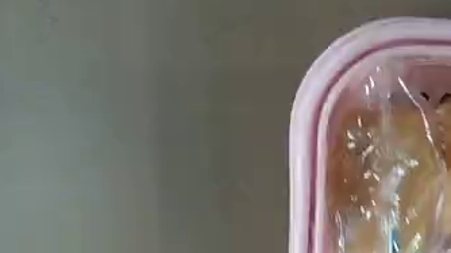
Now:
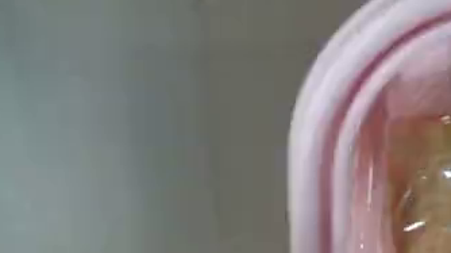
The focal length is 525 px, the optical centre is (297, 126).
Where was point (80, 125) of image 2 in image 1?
[112, 131]
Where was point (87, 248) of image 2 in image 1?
[111, 230]
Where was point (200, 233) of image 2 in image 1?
[204, 217]
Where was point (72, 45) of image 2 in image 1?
[109, 69]
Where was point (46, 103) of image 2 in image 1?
[86, 113]
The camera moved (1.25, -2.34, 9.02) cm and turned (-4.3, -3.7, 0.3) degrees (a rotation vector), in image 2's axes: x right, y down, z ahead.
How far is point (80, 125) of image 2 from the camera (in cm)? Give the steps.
Match in image 1: (112, 131)
Lens distortion: small
Corrected for the turn = (112, 131) rotated by (4.3, 3.7, -0.3) degrees = (149, 93)
Disparity in x = 149 - 80 = 69 px
Pixels from centre = 149 - 297 = -148 px
Depth = (focal length * move right - pixels from centre * move ahead) / disparity = (525 * 1.25 - (-148) * 9.02) / 69 = (656.25 - (-1334.96)) / 69 = 1991.21 / 69 = 28.9 cm
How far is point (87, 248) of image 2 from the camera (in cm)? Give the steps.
Match in image 1: (111, 230)
Lens distortion: small
Corrected for the turn = (111, 230) rotated by (4.3, 3.7, -0.3) degrees = (151, 189)
Disparity in x = 151 - 87 = 64 px
Pixels from centre = 151 - 297 = -146 px
Depth = (focal length * move right - pixels from centre * move ahead) / disparity = (525 * 1.25 - (-146) * 9.02) / 64 = (656.25 - (-1316.92)) / 64 = 1973.17 / 64 = 30.8 cm
